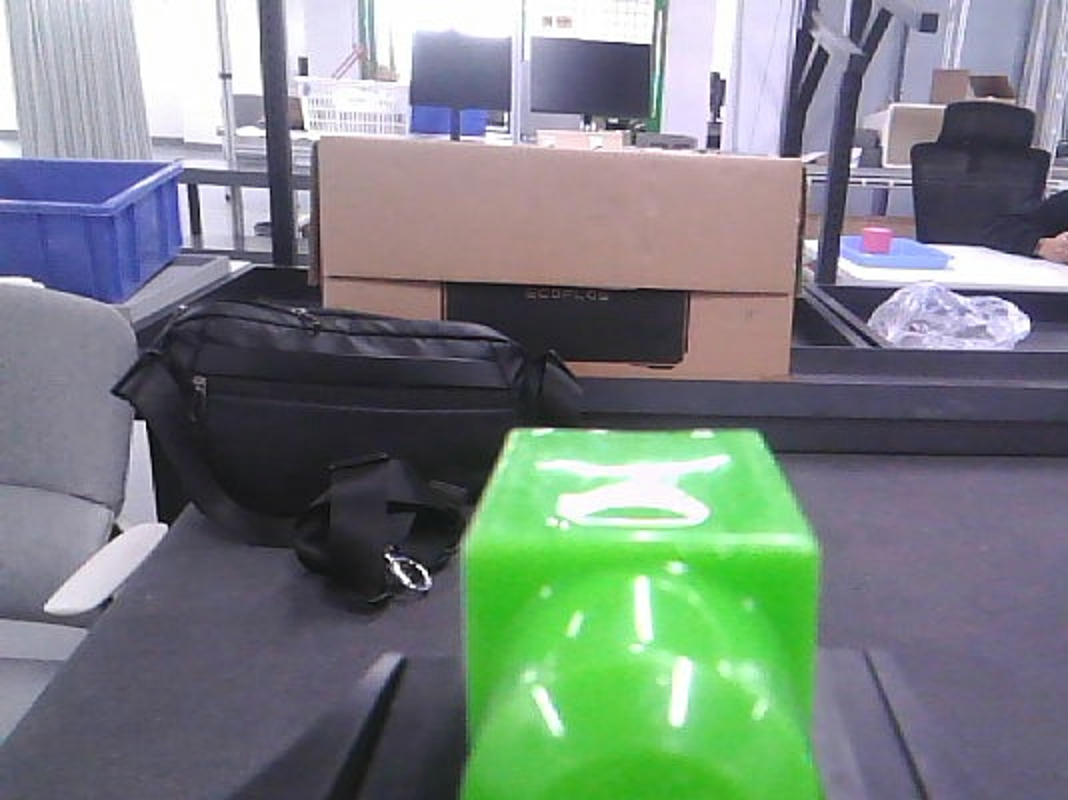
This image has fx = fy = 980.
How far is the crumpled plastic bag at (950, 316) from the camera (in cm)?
161.3
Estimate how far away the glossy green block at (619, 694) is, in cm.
8.2
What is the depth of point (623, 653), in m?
0.076
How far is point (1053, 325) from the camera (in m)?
1.935
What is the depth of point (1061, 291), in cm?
196.2
